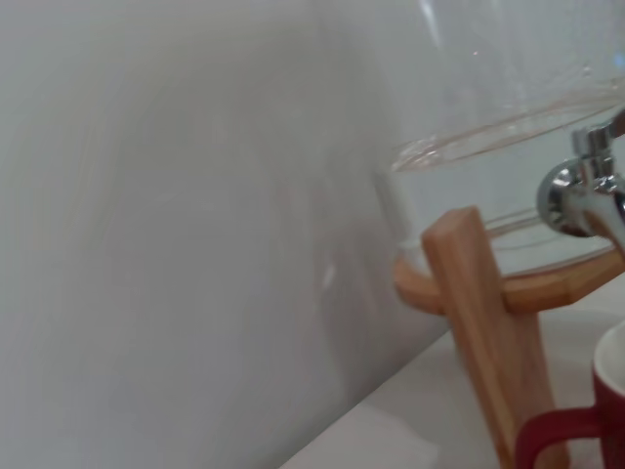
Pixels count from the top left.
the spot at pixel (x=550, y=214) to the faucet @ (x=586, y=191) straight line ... 2 cm
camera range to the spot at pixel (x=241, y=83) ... 37 cm
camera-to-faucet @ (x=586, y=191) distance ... 23 cm
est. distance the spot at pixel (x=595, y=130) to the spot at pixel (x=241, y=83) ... 22 cm
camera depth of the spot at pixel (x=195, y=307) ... 35 cm
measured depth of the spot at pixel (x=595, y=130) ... 22 cm
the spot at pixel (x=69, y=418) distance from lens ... 31 cm
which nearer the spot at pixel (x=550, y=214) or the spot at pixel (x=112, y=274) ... The spot at pixel (x=550, y=214)
